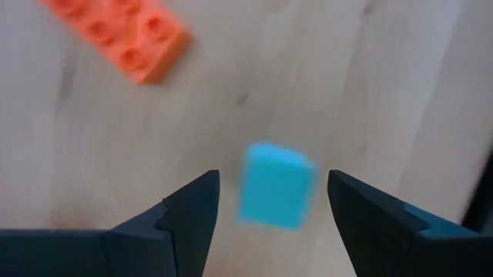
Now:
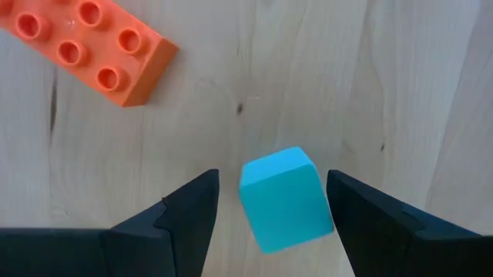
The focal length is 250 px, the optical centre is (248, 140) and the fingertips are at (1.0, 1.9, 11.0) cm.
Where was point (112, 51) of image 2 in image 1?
[137, 34]
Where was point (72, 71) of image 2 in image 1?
[98, 47]
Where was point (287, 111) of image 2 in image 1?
[284, 106]
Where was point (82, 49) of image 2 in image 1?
[111, 29]
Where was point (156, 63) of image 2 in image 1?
[173, 50]
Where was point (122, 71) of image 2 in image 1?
[143, 53]
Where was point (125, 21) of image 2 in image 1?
[154, 10]
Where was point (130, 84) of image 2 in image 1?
[148, 65]
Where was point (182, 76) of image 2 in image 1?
[193, 64]
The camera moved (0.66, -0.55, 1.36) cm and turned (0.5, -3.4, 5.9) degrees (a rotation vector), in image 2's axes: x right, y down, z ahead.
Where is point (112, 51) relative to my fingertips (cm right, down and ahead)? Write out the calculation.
In image 1: (137, 34)
Lens distortion: small
With the camera's turn undone = (137, 34) rotated by (-0.5, 3.4, -5.9) degrees = (145, 50)
Parallax in x = 145 - 112 = 33 px
Pixels from centre = 145 - 248 = -103 px
Depth = (focal length × move right - pixels from centre × move ahead) / parallax = (250 × 0.66 - (-103) × 1.36) / 33 = (165 - (-140.08)) / 33 = 305.08 / 33 = 9.2 cm
Right of the camera = (x - centre x) × depth / focal length = (112 - 248) × 9.2 / 250 = -5.0 cm
Down from the camera = (y - centre y) × depth / focal length = (51 - 140) × 9.2 / 250 = -3.3 cm
From the fingertips = (right, down, depth) - fingertips = (-5.0, -3.3, 9.2) - (1.0, 1.9, 11.0) = (-6.0, -5.2, -1.8) cm
Between the fingers? no
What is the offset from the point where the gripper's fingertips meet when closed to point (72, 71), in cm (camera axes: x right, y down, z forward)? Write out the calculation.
In image 1: (98, 47)
Lens distortion: small
With the camera's turn undone = (98, 47) rotated by (-0.5, 3.4, -5.9) degrees = (110, 67)
Parallax in x = 110 - 72 = 38 px
Pixels from centre = 110 - 248 = -138 px
Depth = (focal length × move right - pixels from centre × move ahead) / parallax = (250 × 0.66 - (-138) × 1.36) / 38 = (165 - (-187.68)) / 38 = 352.68 / 38 = 9.3 cm
Right of the camera = (x - centre x) × depth / focal length = (72 - 248) × 9.3 / 250 = -6.5 cm
Down from the camera = (y - centre y) × depth / focal length = (71 - 140) × 9.3 / 250 = -2.6 cm
From the fingertips = (right, down, depth) - fingertips = (-6.5, -2.6, 9.3) - (1.0, 1.9, 11.0) = (-7.5, -4.5, -1.7) cm
Between the fingers? no
